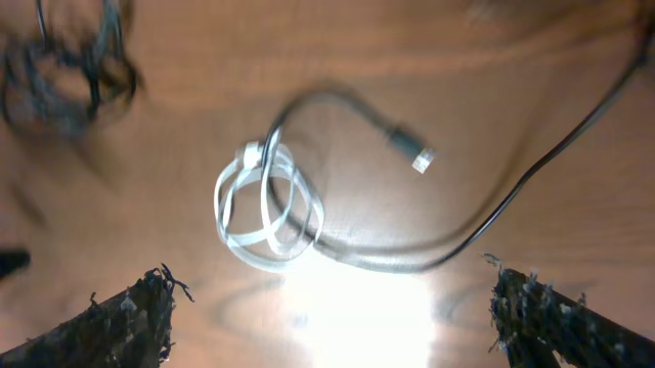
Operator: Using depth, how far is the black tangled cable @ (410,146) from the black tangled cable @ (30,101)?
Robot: Roughly 400 millimeters.
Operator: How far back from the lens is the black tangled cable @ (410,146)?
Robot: That's 283 millimeters.
